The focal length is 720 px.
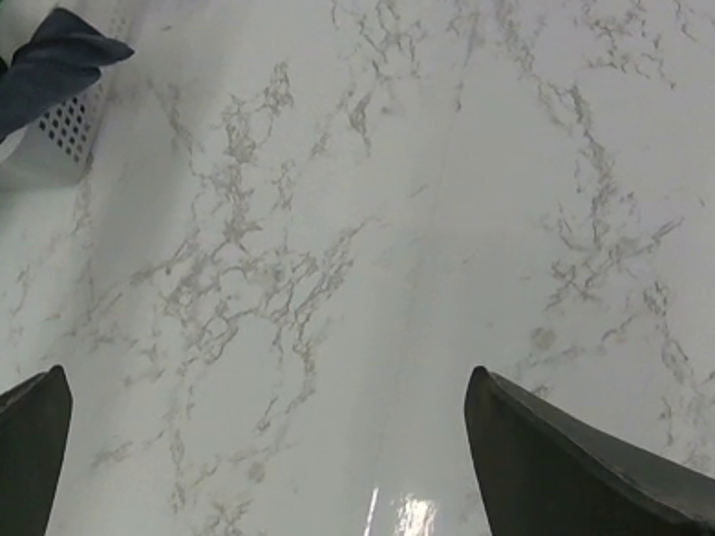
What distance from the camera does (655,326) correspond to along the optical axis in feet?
1.302

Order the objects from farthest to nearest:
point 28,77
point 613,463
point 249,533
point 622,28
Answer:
1. point 28,77
2. point 622,28
3. point 249,533
4. point 613,463

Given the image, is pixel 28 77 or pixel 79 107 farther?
pixel 79 107

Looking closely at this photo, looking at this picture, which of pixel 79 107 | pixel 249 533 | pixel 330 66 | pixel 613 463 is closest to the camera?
pixel 613 463

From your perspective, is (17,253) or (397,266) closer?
(397,266)

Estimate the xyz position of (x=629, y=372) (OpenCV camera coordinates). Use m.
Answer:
(0.142, 0.055, 0.392)

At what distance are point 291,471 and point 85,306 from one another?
0.780 feet

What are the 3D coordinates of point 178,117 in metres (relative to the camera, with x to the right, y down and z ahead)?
(-0.153, -0.128, 0.602)

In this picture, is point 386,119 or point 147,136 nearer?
point 386,119

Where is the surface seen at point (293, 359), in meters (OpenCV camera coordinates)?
(-0.043, 0.061, 0.471)

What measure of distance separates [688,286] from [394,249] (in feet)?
0.558

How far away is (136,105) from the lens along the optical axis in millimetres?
630

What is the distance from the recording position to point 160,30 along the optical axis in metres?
0.656

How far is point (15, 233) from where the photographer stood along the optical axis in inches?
24.91

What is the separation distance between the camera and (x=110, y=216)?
590 millimetres

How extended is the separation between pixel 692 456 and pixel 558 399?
6.8 cm

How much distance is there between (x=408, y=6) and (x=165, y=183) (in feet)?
0.769

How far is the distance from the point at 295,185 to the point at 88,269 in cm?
19.5

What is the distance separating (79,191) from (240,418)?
0.927ft

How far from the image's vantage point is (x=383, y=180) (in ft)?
1.634

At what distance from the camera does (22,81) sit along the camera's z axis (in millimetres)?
504

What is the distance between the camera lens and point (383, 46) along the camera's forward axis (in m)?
0.542

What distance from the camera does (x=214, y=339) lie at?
0.502 meters
